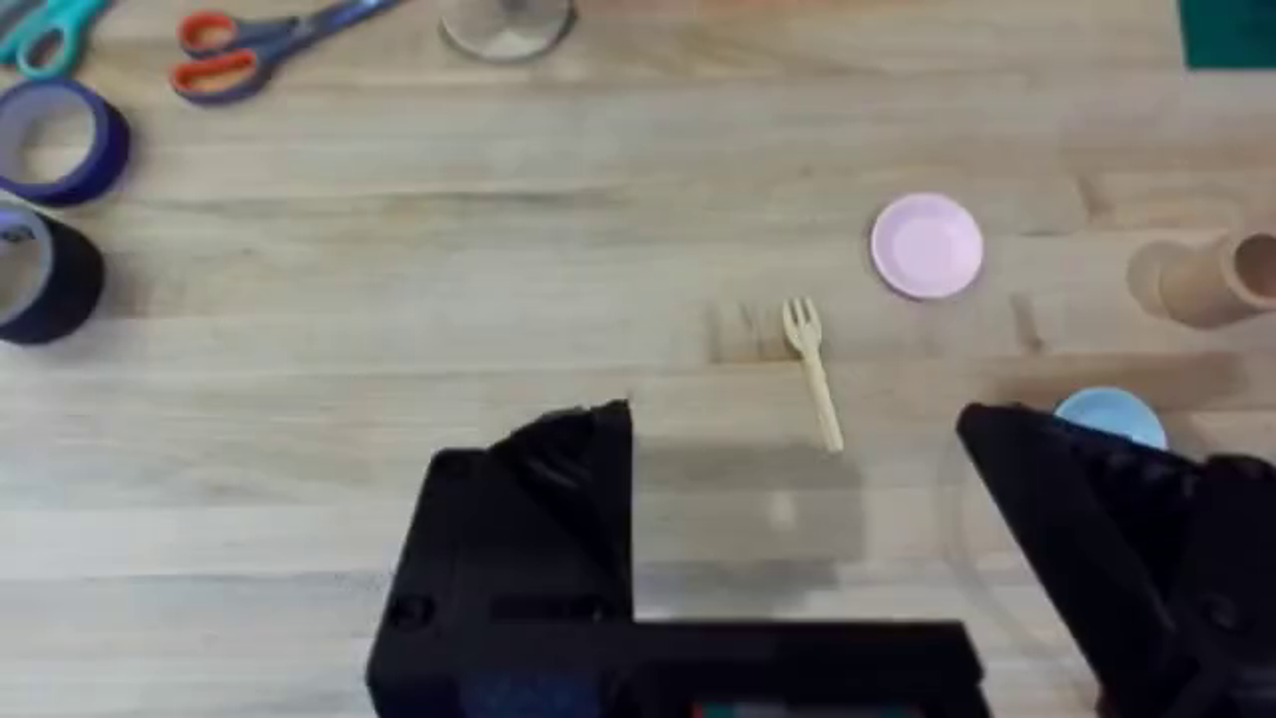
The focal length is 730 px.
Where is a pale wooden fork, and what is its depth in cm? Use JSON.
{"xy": [812, 369], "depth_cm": 51.3}
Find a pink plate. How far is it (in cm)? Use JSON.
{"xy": [928, 244], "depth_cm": 52.7}
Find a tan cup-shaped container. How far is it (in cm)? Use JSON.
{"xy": [1207, 280], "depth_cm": 48.1}
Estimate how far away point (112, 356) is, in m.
0.519
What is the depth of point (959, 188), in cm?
53.9
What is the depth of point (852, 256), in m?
0.530
